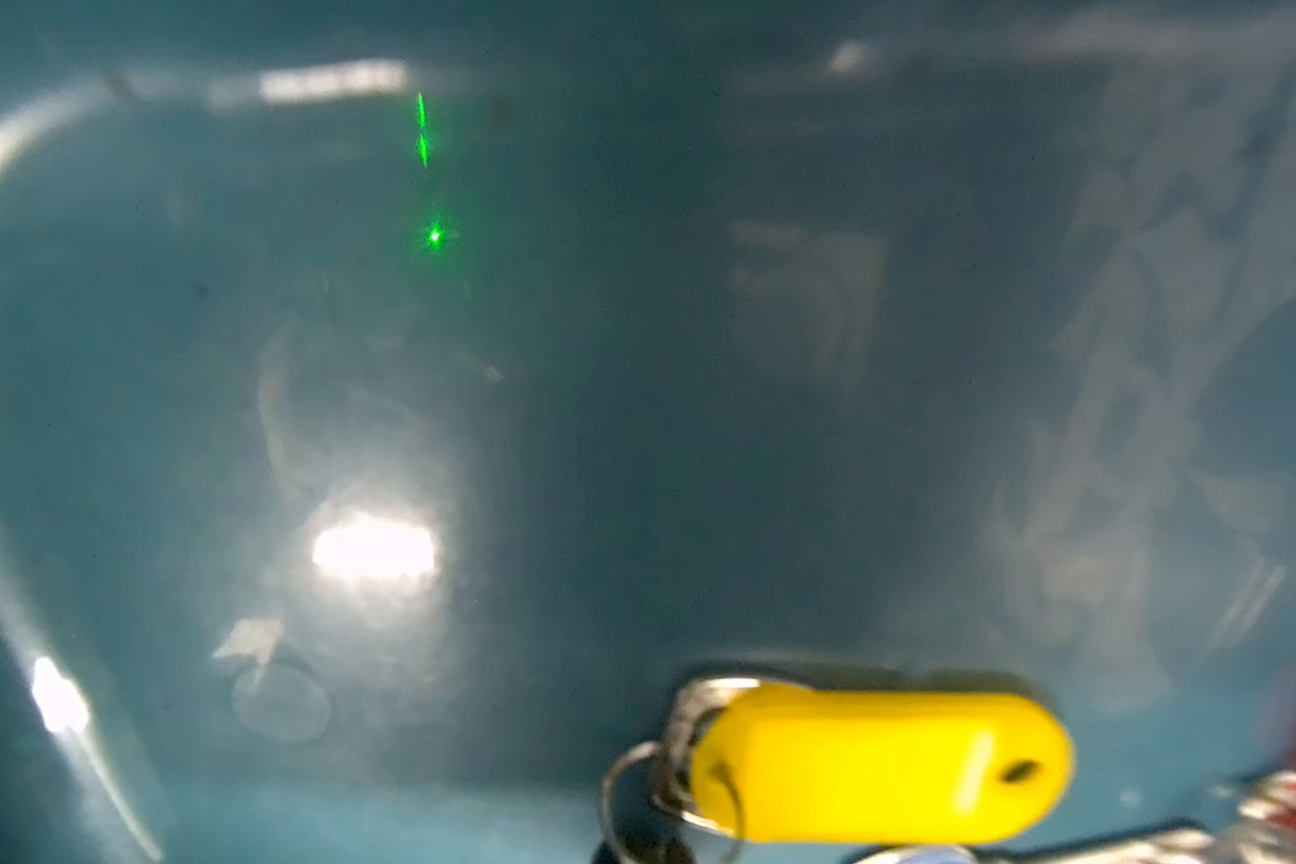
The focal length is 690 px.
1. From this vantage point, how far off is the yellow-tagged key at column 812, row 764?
~8.8 cm
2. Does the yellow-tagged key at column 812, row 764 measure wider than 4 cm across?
no
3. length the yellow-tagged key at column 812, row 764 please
~4.9 cm
